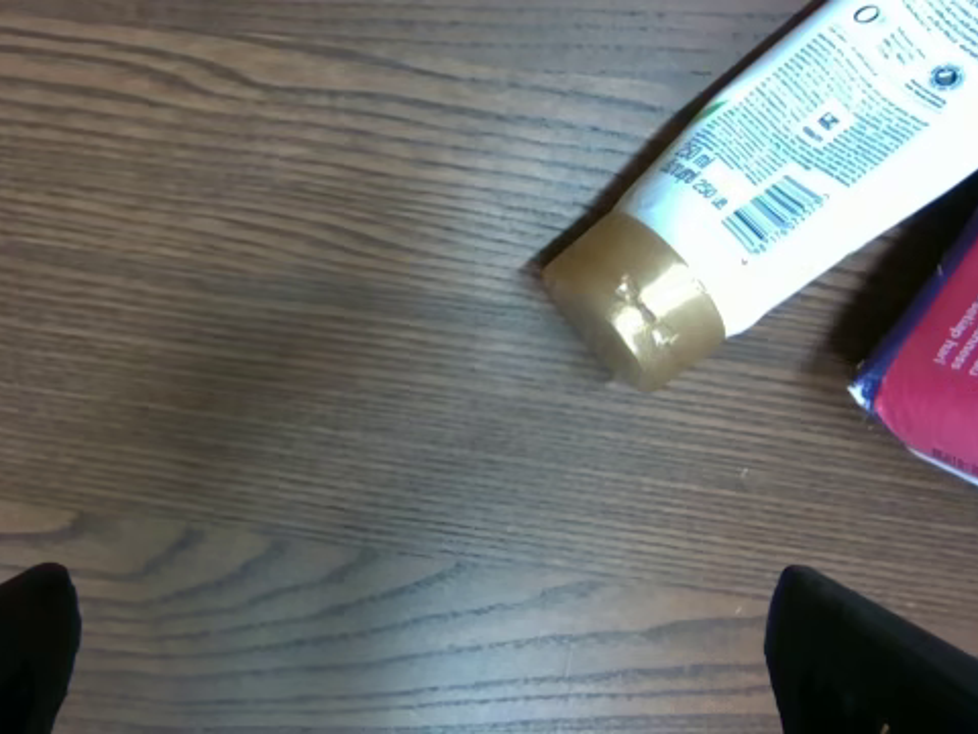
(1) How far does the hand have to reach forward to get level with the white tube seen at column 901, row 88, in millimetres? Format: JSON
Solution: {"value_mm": 115}
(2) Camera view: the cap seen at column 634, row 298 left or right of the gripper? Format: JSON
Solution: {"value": "right"}
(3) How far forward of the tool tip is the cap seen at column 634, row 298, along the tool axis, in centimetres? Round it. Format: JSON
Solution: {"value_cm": 9}
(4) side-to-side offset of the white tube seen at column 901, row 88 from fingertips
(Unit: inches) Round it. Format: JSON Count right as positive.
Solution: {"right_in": 5}
